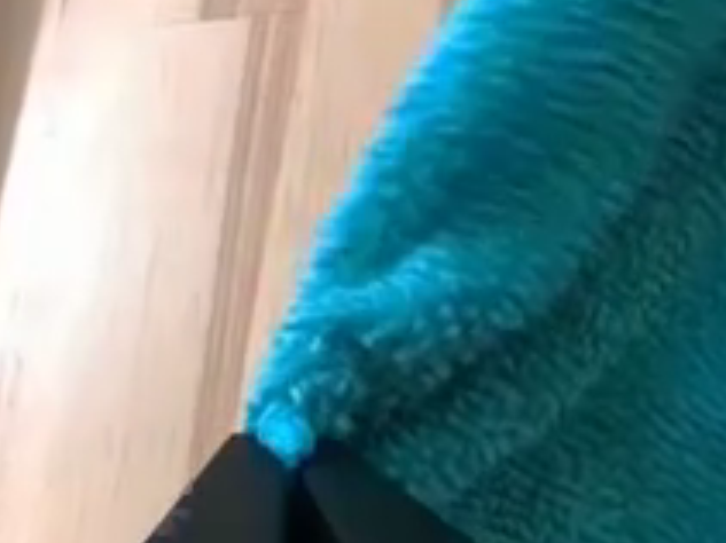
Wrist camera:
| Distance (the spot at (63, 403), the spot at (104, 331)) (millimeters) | 17 |
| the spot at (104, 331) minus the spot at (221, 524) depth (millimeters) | 142 |
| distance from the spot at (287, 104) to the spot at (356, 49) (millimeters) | 17 |
